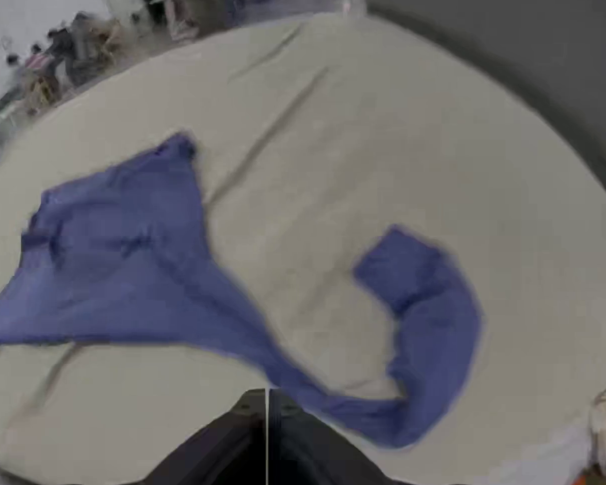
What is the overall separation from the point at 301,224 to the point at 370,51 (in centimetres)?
60.3

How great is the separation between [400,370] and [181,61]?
1174 millimetres

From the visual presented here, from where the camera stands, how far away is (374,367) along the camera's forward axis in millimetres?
239

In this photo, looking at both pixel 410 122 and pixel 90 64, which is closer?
pixel 410 122

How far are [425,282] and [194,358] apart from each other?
252mm

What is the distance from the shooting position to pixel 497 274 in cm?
26.9

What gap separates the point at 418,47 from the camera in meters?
0.655

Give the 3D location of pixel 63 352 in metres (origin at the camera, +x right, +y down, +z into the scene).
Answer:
(-0.311, 0.140, 0.262)

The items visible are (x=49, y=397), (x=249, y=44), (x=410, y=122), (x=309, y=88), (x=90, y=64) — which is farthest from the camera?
(x=90, y=64)

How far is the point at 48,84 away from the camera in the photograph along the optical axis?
2.901 meters

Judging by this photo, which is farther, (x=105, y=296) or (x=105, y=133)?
(x=105, y=133)

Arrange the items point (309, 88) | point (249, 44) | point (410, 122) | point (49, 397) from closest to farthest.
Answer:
point (49, 397) → point (410, 122) → point (309, 88) → point (249, 44)

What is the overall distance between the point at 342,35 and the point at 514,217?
2.575 feet

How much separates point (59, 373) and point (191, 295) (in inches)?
8.80

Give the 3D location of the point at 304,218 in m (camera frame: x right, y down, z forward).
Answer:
(0.001, -0.029, 0.345)

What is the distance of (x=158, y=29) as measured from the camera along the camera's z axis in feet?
15.731

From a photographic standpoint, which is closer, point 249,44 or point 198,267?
point 198,267

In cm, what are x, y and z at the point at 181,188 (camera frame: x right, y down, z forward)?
(-18.2, -8.6, 40.3)

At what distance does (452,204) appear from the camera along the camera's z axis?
0.328m

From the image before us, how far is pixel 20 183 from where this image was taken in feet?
2.086

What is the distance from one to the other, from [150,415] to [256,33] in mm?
1232

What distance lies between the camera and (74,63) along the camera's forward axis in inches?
110.65

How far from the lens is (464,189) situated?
0.339 meters
